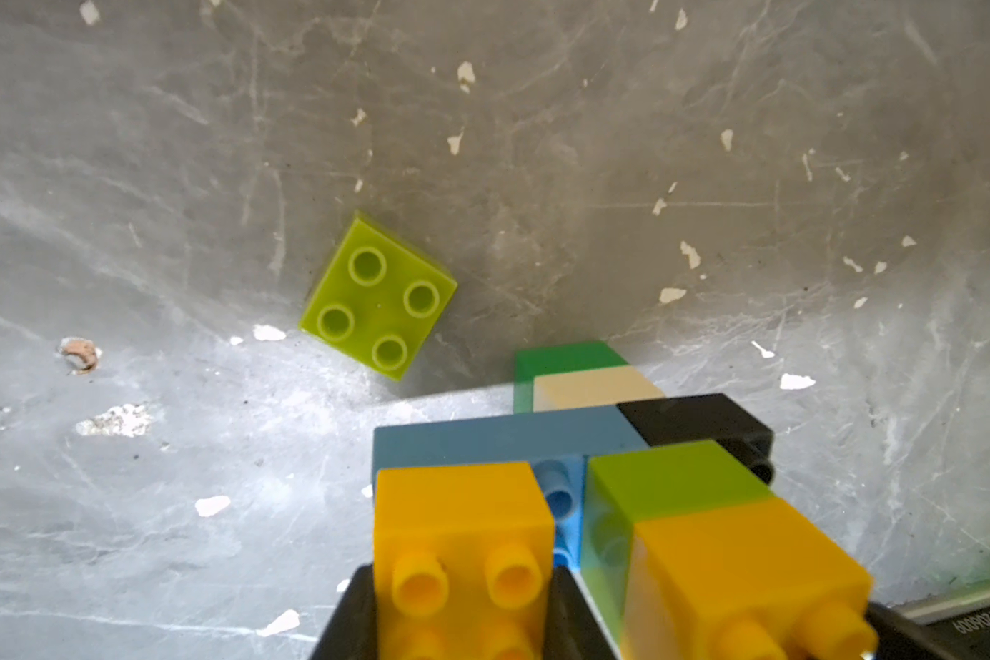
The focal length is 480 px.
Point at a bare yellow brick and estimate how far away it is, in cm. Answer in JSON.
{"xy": [459, 516], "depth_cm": 8.6}
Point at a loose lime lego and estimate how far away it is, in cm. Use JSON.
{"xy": [379, 297], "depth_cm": 12.7}
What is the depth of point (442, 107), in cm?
13.3
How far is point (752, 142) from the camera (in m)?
0.154
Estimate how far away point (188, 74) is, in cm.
11.9
